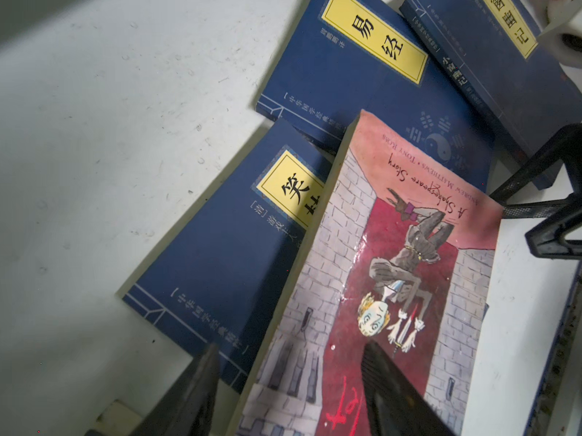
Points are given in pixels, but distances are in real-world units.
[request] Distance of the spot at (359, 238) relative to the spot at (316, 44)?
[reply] 14 centimetres
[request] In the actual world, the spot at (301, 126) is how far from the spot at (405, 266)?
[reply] 11 centimetres
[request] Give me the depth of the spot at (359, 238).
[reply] 15 centimetres
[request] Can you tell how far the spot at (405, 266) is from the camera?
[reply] 15 centimetres
